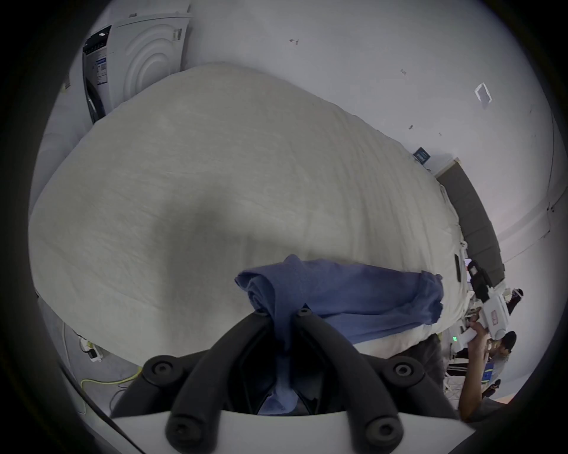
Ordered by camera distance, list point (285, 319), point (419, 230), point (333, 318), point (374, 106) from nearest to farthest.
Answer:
point (285, 319) → point (333, 318) → point (419, 230) → point (374, 106)

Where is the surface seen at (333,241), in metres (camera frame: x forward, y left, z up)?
(0.307, -0.092, -0.026)

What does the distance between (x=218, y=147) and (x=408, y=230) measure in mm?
590

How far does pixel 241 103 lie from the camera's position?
1.327 ft

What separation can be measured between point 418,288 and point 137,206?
2.077 ft

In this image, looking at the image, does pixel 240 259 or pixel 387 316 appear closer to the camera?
pixel 240 259

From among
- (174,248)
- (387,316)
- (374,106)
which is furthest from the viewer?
(374,106)

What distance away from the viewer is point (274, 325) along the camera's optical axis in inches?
3.42

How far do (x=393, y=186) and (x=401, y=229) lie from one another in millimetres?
191

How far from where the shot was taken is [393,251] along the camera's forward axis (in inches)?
14.80

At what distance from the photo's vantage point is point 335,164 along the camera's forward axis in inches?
16.50

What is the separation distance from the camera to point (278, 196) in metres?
0.301

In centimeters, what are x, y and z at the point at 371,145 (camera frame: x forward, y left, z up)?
(63.9, -39.5, 37.6)

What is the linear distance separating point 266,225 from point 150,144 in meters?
0.291

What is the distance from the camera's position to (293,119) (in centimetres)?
45.8

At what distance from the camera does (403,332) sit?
28.7cm

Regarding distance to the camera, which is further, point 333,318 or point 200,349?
point 333,318

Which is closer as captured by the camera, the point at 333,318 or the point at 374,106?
the point at 333,318

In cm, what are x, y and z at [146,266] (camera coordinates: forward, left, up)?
(16.9, 18.2, -5.2)

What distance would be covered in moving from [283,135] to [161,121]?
31.2 cm

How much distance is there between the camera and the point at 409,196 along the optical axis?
1.868ft

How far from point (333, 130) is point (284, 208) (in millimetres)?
442

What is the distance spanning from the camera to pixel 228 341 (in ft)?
0.200
